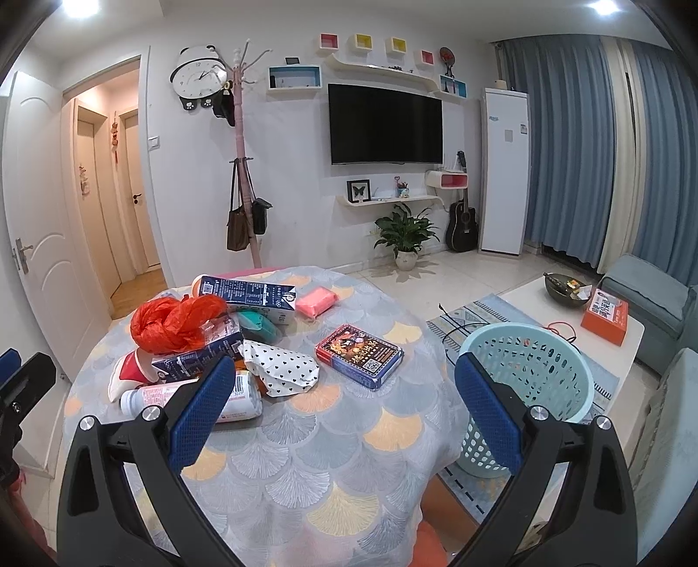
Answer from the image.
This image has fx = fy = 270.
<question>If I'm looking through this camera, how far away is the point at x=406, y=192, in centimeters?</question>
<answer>215.8 centimeters</answer>
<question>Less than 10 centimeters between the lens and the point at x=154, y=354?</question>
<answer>no</answer>
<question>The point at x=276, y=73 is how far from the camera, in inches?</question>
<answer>53.4 inches</answer>
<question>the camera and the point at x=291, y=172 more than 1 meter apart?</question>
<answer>yes</answer>
